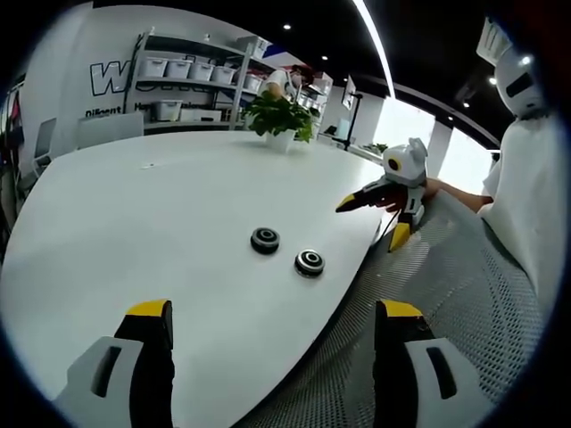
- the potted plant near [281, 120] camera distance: 32.7 in
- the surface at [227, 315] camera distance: 6.9 in
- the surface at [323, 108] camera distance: 166.1 in
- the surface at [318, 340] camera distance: 7.0 in
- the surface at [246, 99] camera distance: 107.0 in
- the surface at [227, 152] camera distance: 28.1 in
